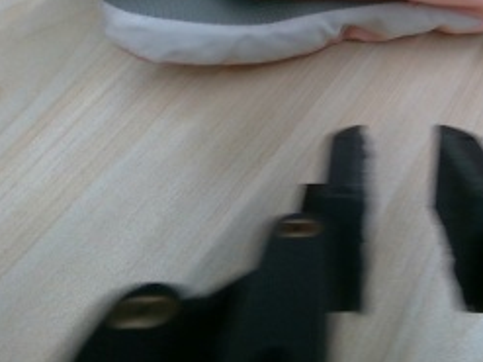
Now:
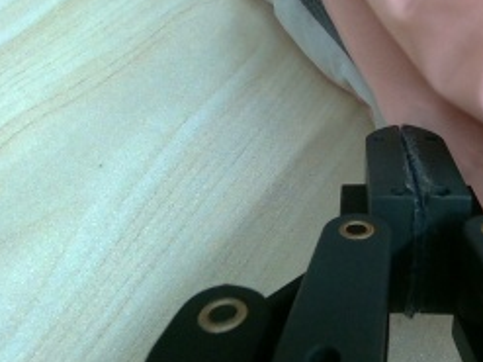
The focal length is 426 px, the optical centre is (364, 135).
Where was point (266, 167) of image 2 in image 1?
out of view
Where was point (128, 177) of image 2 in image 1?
hidden
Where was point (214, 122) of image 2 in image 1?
out of view
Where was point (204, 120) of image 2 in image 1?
out of view
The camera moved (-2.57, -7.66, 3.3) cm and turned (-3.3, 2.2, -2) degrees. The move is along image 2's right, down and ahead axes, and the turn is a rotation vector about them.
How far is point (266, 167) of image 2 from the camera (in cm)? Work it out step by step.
Match in image 1: out of view, so can't triangulate
Depth by eye ≈ 13.2 cm
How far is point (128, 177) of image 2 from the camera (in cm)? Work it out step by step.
Match in image 1: hidden, so can't triangulate
Depth by eye ≈ 12.3 cm
